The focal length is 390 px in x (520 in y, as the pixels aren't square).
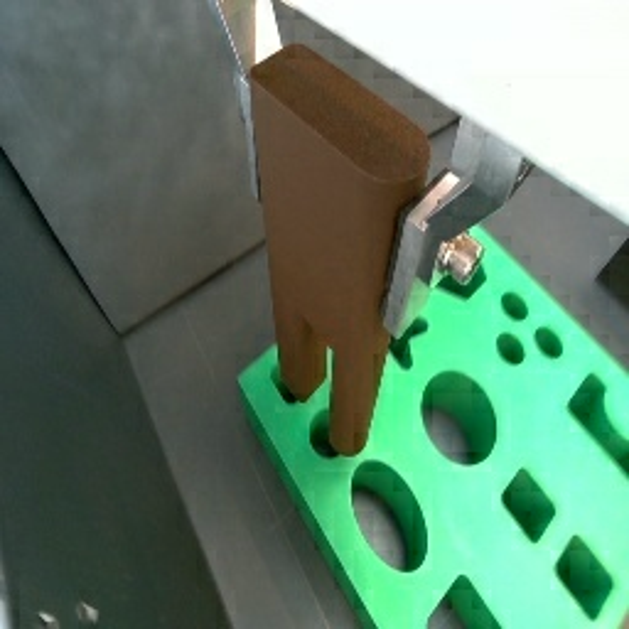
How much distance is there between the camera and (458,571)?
22.5 cm

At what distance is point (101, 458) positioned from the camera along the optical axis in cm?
22.4

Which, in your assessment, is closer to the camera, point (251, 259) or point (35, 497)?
point (35, 497)

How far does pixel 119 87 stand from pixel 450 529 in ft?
1.14

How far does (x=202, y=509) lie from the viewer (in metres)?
0.28

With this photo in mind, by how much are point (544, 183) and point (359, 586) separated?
0.40 meters

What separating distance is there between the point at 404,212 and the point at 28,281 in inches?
9.76

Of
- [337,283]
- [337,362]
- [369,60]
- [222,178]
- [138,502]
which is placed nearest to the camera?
[337,283]

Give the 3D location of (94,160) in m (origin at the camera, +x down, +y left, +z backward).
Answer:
(-0.096, 0.173, -0.311)

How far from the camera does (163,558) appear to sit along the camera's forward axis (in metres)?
0.23

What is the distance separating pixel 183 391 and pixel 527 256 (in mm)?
351

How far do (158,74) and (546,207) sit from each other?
409mm

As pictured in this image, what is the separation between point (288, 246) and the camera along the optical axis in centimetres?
16.2

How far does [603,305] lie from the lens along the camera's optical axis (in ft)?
1.21

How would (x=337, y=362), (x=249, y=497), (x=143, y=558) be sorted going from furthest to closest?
(x=249, y=497) > (x=143, y=558) > (x=337, y=362)

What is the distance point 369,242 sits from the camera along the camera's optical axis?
0.12 metres

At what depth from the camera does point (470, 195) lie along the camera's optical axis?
97mm

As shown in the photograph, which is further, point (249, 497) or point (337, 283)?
point (249, 497)

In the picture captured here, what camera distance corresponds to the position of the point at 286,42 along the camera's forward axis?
36.6 centimetres

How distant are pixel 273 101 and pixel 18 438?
15.9 centimetres

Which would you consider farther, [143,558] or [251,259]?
[251,259]

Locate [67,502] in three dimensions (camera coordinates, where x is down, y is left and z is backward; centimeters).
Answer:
(6.6, 11.3, -18.0)

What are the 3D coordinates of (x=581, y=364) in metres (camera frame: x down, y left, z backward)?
(0.027, -0.204, -0.284)
